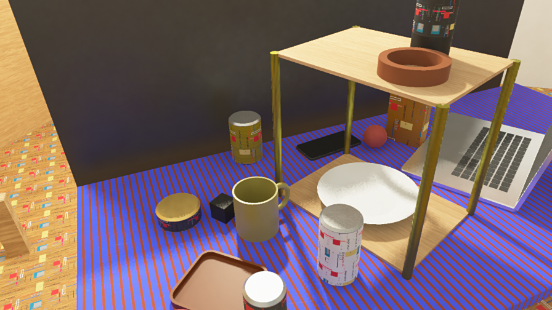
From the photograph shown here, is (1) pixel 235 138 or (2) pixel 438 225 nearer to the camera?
(2) pixel 438 225

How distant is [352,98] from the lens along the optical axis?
880mm

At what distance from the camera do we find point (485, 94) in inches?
48.74

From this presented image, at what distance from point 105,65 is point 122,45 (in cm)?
5.6

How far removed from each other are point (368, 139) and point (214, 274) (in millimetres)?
503

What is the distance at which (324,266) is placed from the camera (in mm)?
624

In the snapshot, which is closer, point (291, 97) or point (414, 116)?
point (414, 116)

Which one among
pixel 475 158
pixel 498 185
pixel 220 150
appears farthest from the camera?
pixel 220 150

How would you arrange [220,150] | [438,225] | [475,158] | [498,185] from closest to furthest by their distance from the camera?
[438,225] < [498,185] < [475,158] < [220,150]

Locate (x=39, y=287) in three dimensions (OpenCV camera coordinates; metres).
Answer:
(-0.956, 0.537, 1.614)

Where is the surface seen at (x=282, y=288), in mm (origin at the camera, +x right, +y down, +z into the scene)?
(8, 159, 472)

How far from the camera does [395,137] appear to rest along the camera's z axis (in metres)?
1.009

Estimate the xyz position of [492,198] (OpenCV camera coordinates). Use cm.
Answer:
(43.0, 8.6, 79.2)

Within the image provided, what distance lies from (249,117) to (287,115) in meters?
0.202

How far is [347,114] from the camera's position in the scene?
903 millimetres

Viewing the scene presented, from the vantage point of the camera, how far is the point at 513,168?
876mm

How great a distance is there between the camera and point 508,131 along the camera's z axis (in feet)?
3.333

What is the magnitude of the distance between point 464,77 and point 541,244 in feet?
1.188

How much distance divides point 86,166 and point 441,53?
791 millimetres

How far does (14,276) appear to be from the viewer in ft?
5.468

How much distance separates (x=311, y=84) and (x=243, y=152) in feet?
0.959

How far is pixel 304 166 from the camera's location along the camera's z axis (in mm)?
927
